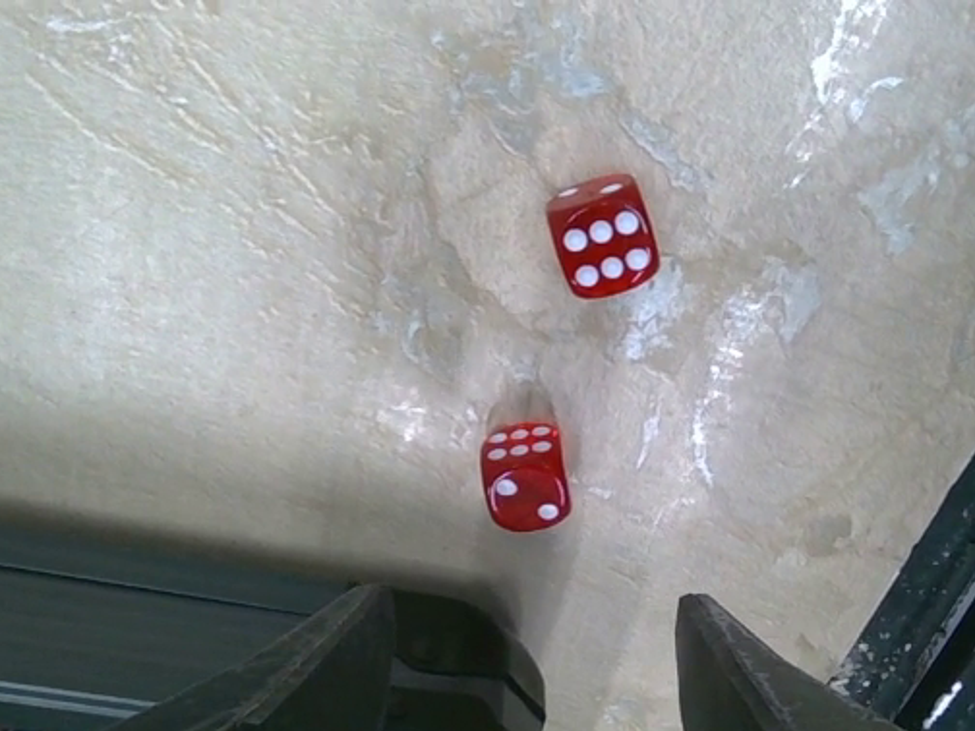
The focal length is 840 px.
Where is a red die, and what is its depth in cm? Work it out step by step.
Position in the image: (602, 231)
Edge pixels: (587, 180), (619, 292)
Size in the image = √((619 − 587)² + (292 − 180)²) = 116 px
Real size ≈ 2.1 cm
Depth = focal length × real size ÷ size in the image = 840 × 2.1 ÷ 116 = 15.2 cm
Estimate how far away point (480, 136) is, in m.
0.153
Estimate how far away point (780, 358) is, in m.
0.180
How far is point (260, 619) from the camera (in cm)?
17.8
